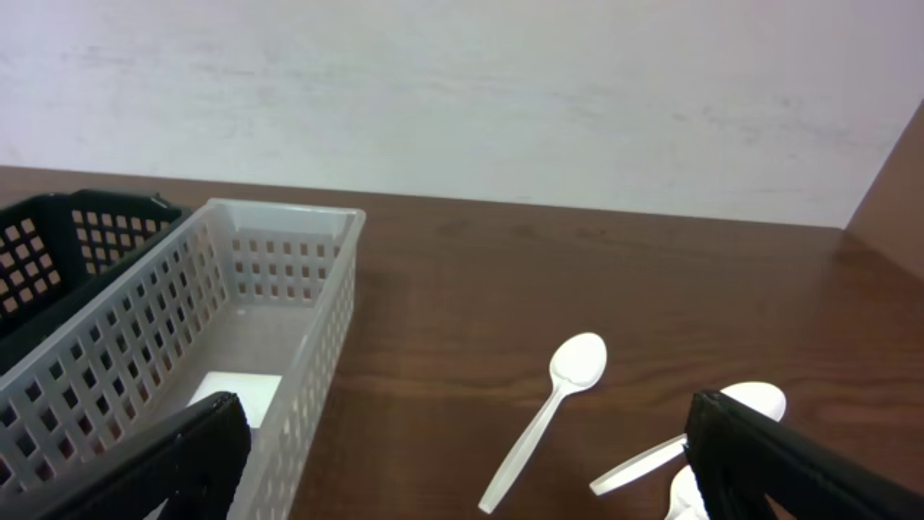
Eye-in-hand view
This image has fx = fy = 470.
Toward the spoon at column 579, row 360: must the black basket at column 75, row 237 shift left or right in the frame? right
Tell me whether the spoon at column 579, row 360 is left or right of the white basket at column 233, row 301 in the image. right
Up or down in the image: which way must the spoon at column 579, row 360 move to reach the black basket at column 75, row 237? up
